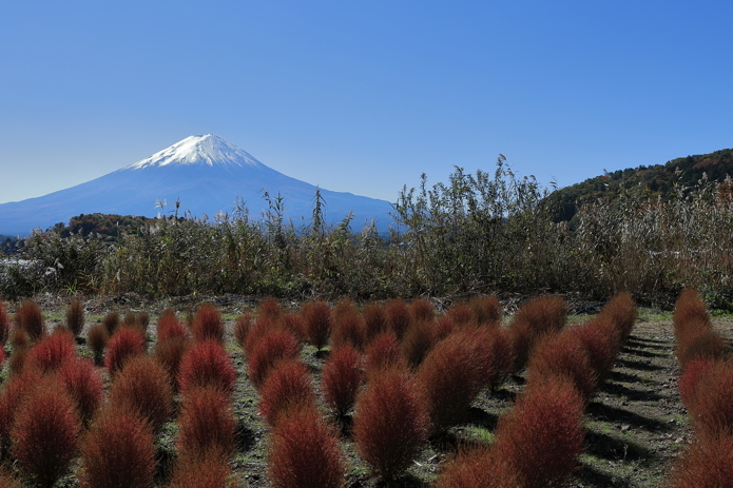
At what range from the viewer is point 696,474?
258 centimetres

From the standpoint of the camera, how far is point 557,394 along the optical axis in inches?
132

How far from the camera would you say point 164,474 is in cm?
362

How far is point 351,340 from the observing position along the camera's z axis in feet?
21.4

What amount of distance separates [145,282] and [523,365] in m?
8.70

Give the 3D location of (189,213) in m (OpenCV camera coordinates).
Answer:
(-4.24, -0.72, 13.42)

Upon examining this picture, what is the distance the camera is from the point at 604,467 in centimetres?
388

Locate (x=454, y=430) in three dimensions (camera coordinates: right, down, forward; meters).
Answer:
(0.65, 1.41, 4.47)

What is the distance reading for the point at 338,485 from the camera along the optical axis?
2.86m

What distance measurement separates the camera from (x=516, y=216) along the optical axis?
37.6 feet

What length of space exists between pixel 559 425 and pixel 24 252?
1386 cm

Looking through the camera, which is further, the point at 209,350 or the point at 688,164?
the point at 688,164

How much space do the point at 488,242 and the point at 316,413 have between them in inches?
339

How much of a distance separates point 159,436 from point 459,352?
7.65ft

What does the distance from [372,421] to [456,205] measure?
8722 mm

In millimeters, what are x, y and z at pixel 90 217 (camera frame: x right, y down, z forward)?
(-10419, -987, 20796)

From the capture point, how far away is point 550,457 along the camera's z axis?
295 cm

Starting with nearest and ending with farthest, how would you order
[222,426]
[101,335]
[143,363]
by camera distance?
[222,426], [143,363], [101,335]

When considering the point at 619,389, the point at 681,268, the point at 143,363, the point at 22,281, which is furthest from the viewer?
the point at 22,281

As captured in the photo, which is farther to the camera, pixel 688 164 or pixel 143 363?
pixel 688 164

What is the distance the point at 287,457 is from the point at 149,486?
760mm

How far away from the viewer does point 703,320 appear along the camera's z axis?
682 centimetres
